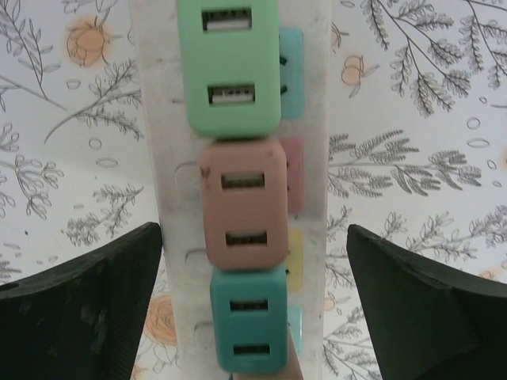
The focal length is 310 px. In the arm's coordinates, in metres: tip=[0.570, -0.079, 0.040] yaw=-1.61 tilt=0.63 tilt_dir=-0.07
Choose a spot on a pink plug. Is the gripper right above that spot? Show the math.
Pink plug: at (243, 202)
Where the gripper would land: (253, 229)
Offset right in the image ~ -0.003 m
Offset up in the image ~ 0.029 m
Image right, in the arm's axes = (cos(yaw), sin(yaw)) = (cos(-1.61), sin(-1.61)) = (-0.039, -0.999)
Image up, in the arm's axes = (-sin(yaw), cos(yaw)) = (0.999, -0.039)
Move = offset right * image right + offset up * image up = -0.003 * (-0.039, -0.999) + 0.029 * (0.999, -0.039) = (0.029, 0.002) m
New position = tip + move = (0.570, -0.079) + (0.029, 0.002) = (0.599, -0.077) m
Distance to move = sqrt(0.029**2 + 0.002**2) = 0.029 m
Lined up (within 0.02 m)? 0.029 >= 0.02, so no
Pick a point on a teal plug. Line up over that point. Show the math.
Teal plug: at (247, 328)
Where the gripper would land: (253, 229)
Offset right in the image ~ -0.002 m
Offset up in the image ~ -0.016 m
Image right, in the arm's axes = (cos(yaw), sin(yaw)) = (cos(-1.61), sin(-1.61)) = (-0.039, -0.999)
Image up, in the arm's axes = (-sin(yaw), cos(yaw)) = (0.999, -0.039)
Move = offset right * image right + offset up * image up = -0.002 * (-0.039, -0.999) + (-0.016) * (0.999, -0.039) = (-0.016, 0.003) m
New position = tip + move = (0.570, -0.079) + (-0.016, 0.003) = (0.554, -0.076) m
Distance to move = sqrt((-0.016)**2 + 0.003**2) = 0.016 m
Lined up before moving (within 0.02 m)? 0.016 < 0.02, so yes
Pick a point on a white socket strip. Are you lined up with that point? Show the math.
White socket strip: at (158, 158)
Where the gripper would land: (253, 229)
Offset right in the image ~ -0.039 m
Offset up in the image ~ 0.035 m
Image right, in the arm's axes = (cos(yaw), sin(yaw)) = (cos(-1.61), sin(-1.61)) = (-0.039, -0.999)
Image up, in the arm's axes = (-sin(yaw), cos(yaw)) = (0.999, -0.039)
Move = offset right * image right + offset up * image up = -0.039 * (-0.039, -0.999) + 0.035 * (0.999, -0.039) = (0.036, 0.038) m
New position = tip + move = (0.570, -0.079) + (0.036, 0.038) = (0.606, -0.041) m
Distance to move = sqrt(0.036**2 + 0.038**2) = 0.052 m
Lined up (within 0.02 m)? 0.052 >= 0.02, so no
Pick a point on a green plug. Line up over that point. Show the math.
Green plug: at (230, 67)
Where the gripper would land: (253, 229)
Offset right in the image ~ -0.007 m
Offset up in the image ~ 0.067 m
Image right, in the arm's axes = (cos(yaw), sin(yaw)) = (cos(-1.61), sin(-1.61)) = (-0.039, -0.999)
Image up, in the arm's axes = (-sin(yaw), cos(yaw)) = (0.999, -0.039)
Move = offset right * image right + offset up * image up = -0.007 * (-0.039, -0.999) + 0.067 * (0.999, -0.039) = (0.067, 0.004) m
New position = tip + move = (0.570, -0.079) + (0.067, 0.004) = (0.637, -0.075) m
Distance to move = sqrt(0.067**2 + 0.004**2) = 0.067 m
Lined up before moving (within 0.02 m)? 0.067 >= 0.02, so no
